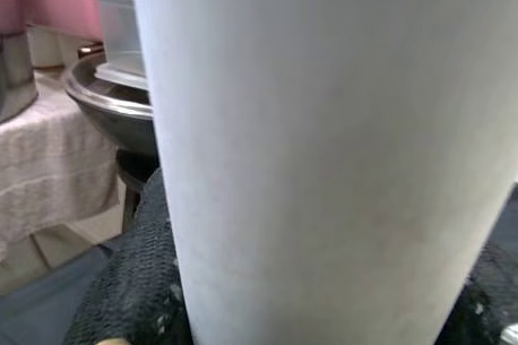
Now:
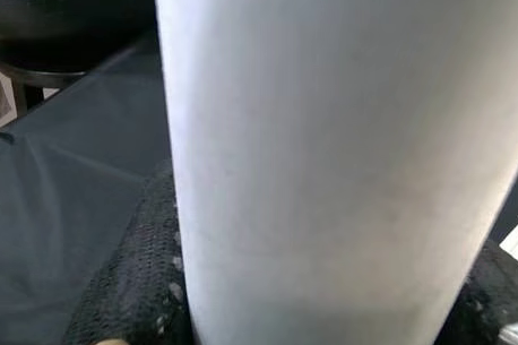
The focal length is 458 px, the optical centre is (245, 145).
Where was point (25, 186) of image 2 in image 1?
hidden
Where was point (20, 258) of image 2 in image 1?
out of view
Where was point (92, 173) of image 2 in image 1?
hidden
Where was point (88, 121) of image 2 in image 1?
hidden
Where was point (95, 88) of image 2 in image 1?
hidden
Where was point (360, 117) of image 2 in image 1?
out of view
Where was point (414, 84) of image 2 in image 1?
out of view
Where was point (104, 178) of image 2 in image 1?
hidden
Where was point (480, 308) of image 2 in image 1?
on the gripper
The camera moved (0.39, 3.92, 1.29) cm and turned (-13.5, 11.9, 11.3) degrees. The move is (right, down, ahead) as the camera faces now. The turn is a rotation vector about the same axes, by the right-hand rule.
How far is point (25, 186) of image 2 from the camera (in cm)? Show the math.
In image 1: hidden, so can't triangulate
Estimated depth ≈ 33.4 cm
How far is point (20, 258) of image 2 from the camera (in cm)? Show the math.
In image 1: out of view, so can't triangulate
Estimated depth ≈ 28.2 cm
